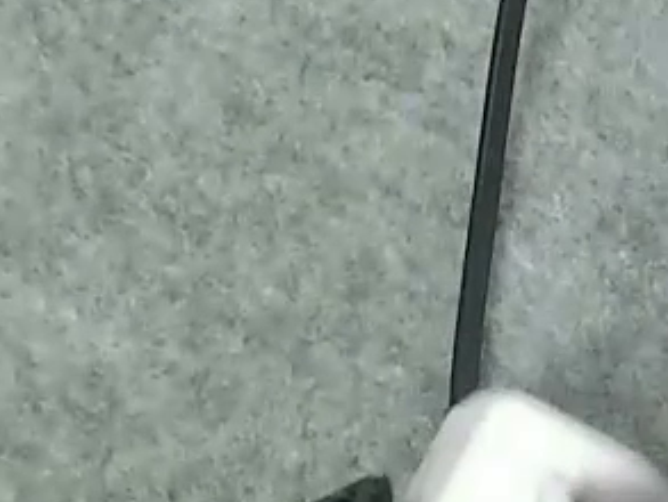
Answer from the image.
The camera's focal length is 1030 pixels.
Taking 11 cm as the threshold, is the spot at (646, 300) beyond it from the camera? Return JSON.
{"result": true}
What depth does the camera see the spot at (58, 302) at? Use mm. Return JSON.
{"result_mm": 180}
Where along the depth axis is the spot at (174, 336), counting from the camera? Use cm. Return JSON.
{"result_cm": 18.1}
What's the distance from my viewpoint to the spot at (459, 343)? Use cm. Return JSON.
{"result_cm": 18.3}
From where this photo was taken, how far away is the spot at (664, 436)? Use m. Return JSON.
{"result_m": 0.182}
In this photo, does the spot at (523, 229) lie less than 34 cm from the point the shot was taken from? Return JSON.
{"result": true}
